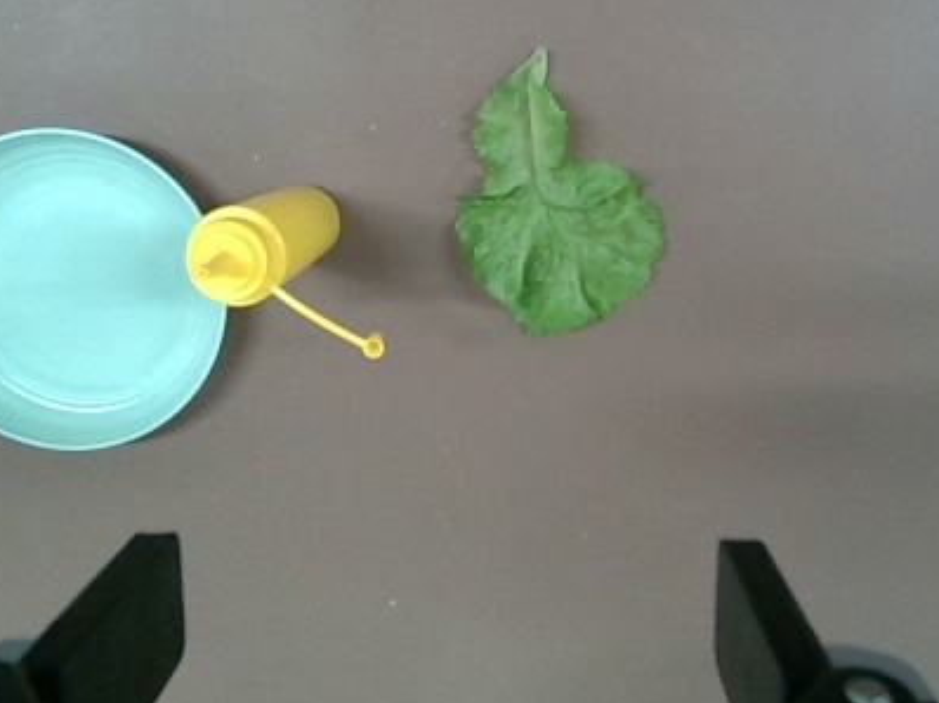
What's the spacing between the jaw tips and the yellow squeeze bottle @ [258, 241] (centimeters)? approximately 28.0 centimeters
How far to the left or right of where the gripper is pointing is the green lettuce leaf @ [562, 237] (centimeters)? right: 4.2 centimeters
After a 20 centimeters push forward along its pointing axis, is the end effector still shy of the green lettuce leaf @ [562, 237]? yes
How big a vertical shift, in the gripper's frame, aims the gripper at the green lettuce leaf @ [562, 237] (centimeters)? up: 0.9 centimeters
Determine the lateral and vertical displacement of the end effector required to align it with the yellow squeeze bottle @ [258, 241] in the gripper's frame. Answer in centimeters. left: 10.5 centimeters; up: 2.4 centimeters
